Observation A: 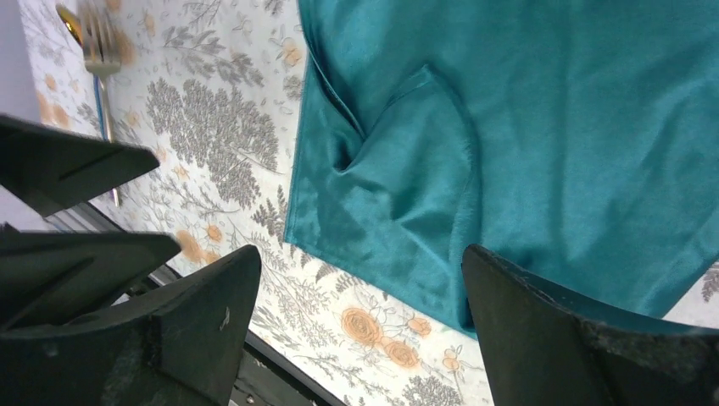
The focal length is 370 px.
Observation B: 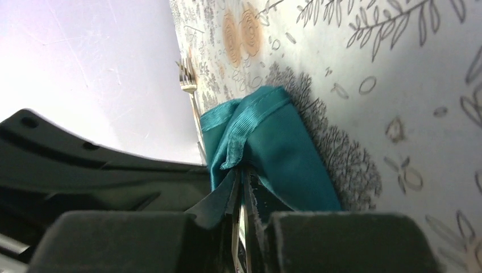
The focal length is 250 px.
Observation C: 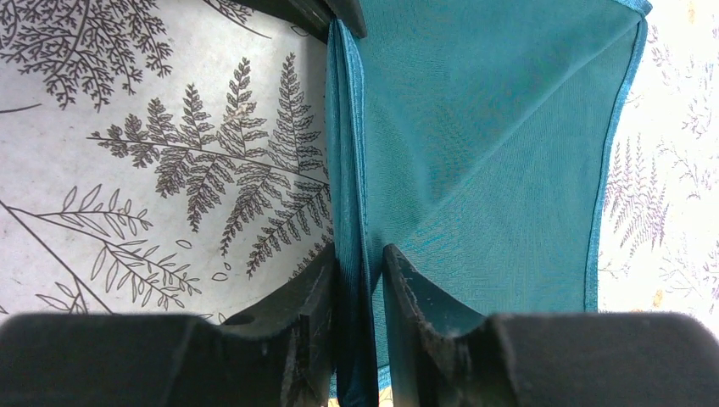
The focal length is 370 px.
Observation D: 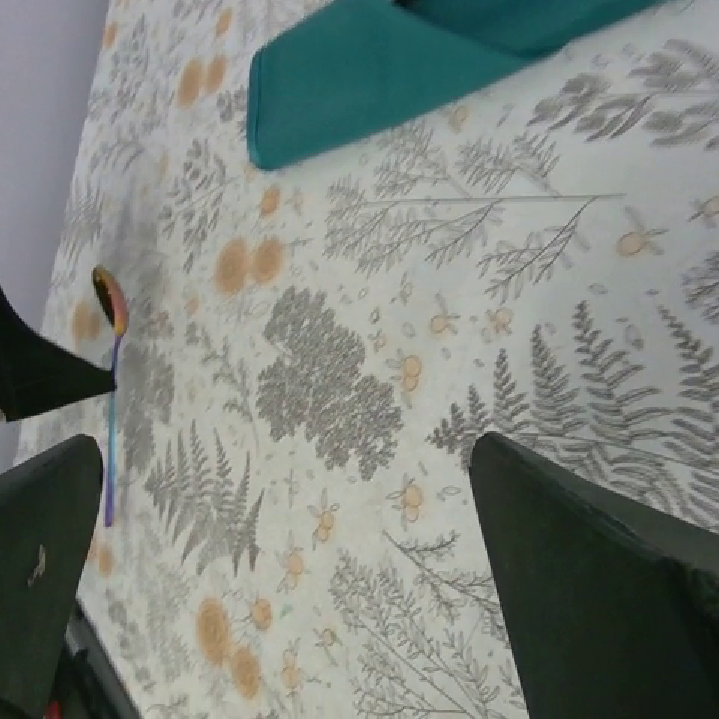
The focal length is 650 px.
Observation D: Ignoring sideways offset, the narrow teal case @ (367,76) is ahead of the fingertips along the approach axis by 23.4 cm.
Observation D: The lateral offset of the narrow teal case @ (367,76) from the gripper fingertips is 3.9 cm to the right.
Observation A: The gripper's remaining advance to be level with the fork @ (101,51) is 23.7 cm.
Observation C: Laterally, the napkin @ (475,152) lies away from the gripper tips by 5.9 cm to the right.
